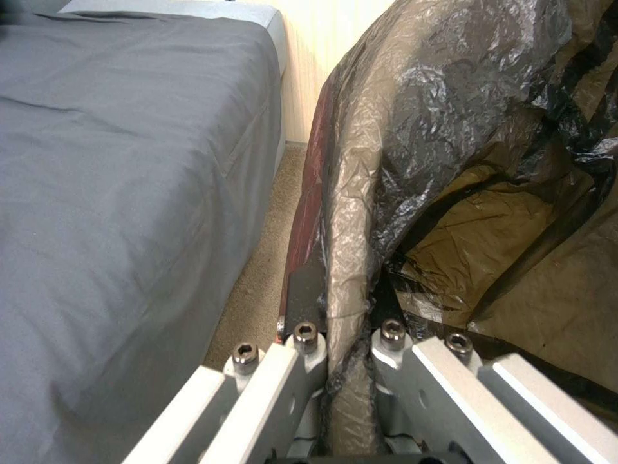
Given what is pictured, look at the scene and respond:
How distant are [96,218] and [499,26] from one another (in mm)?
380

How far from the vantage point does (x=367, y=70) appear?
0.12 m

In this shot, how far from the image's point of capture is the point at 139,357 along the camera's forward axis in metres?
0.32

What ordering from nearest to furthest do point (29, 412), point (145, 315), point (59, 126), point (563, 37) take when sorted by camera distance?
point (563, 37)
point (29, 412)
point (145, 315)
point (59, 126)

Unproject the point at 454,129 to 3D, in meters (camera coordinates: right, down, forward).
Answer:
(0.057, -0.031, 0.121)

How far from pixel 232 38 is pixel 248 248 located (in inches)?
11.73

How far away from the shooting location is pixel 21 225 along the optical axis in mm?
337

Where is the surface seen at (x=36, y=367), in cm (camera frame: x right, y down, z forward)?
(-22.0, 8.0, 25.2)

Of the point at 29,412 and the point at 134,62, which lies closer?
the point at 29,412

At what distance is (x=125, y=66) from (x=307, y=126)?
427 millimetres

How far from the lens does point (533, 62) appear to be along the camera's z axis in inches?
4.82

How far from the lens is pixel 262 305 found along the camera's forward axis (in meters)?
0.59

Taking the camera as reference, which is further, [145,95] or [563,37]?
[145,95]

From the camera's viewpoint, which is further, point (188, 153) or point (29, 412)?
point (188, 153)

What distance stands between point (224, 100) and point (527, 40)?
1.431ft

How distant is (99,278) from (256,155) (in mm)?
313

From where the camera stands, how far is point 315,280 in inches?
4.71

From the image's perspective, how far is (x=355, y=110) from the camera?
4.73 inches

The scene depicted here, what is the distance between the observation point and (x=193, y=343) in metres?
0.42

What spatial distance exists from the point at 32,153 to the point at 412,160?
0.50m

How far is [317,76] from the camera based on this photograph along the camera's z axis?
0.73m

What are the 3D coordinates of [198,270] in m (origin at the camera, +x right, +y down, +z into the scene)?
(-0.143, 0.035, 0.410)

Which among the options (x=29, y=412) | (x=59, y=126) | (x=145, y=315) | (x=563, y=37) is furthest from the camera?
(x=59, y=126)
